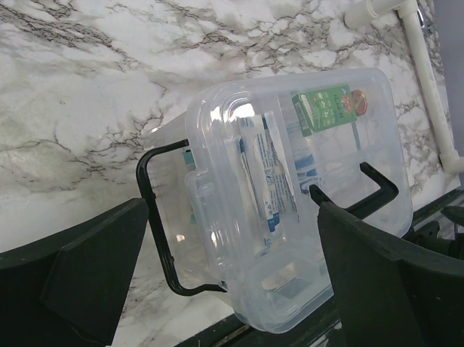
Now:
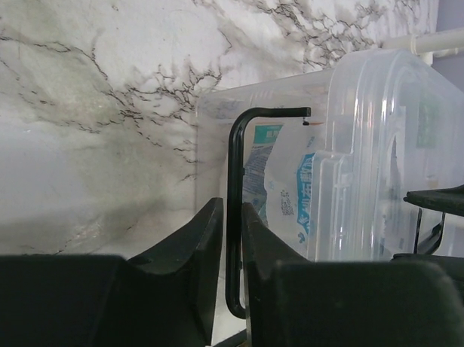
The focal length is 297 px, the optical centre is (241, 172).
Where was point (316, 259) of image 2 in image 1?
[205, 247]
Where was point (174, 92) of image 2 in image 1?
[125, 141]
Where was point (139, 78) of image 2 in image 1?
[94, 142]
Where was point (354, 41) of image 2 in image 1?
[304, 28]
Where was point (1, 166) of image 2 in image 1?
[17, 227]
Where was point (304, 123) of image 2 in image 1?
[187, 150]
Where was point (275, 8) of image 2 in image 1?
[202, 40]
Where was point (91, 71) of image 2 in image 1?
[58, 151]
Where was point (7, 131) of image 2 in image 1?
[15, 206]
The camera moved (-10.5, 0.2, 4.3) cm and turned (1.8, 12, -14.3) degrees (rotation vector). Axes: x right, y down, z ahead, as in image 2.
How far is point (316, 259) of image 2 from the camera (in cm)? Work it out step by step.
Match in image 1: (205, 247)
Lens distortion: small
Corrected for the turn = (205, 247) rotated by (-1.8, -12, 14.3) degrees = (119, 241)
Parallax in x = 119 - 316 = -197 px
Pixels from centre = 119 - 241 = -122 px
Depth = (focal length × move right - pixels from centre × move ahead) / parallax = (297 × (-10.5) - (-122) × 4.3) / (-197) = (-3118.5 - (-524.6)) / (-197) = -2593.9 / (-197) = 13.2 cm
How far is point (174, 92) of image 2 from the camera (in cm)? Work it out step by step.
Match in image 1: (125, 141)
Lens distortion: small
Corrected for the turn = (125, 141) rotated by (-1.8, -12, 14.3) degrees = (59, 109)
Parallax in x = 59 - 174 = -115 px
Pixels from centre = 59 - 241 = -182 px
Depth = (focal length × move right - pixels from centre × move ahead) / parallax = (297 × (-10.5) - (-182) × 4.3) / (-115) = (-3118.5 - (-782.6)) / (-115) = -2335.9 / (-115) = 20.3 cm
